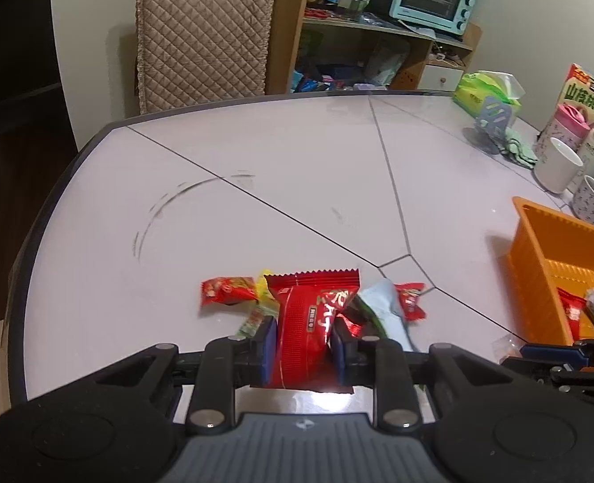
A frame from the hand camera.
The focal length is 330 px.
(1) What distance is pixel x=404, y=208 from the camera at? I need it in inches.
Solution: 15.2 inches
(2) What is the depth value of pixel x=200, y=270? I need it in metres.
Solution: 0.289 metres
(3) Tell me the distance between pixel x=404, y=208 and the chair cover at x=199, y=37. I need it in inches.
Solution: 34.4 inches
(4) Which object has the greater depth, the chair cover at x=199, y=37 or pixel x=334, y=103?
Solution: The chair cover at x=199, y=37
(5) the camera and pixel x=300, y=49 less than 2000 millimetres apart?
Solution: Yes
